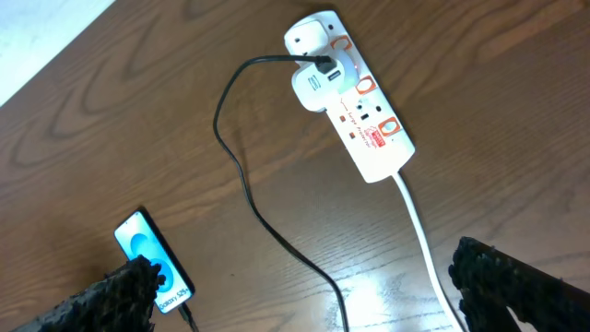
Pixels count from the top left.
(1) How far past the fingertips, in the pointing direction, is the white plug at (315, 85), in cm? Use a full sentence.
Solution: The along-axis distance from the fingertips to the white plug at (315, 85) works out to 25.0 cm.
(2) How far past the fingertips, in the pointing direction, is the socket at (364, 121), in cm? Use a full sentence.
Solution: The along-axis distance from the fingertips to the socket at (364, 121) works out to 25.4 cm.
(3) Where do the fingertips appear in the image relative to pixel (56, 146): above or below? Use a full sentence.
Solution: The fingertips appear below pixel (56, 146) in the image.
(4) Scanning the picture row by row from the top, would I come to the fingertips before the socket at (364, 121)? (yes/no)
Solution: No.
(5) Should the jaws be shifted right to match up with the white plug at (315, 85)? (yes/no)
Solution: Yes
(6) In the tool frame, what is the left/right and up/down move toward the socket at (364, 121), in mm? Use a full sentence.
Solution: To line the gripper up with the socket at (364, 121) in its own frame, it should move 79 mm to the right and 24 mm down.
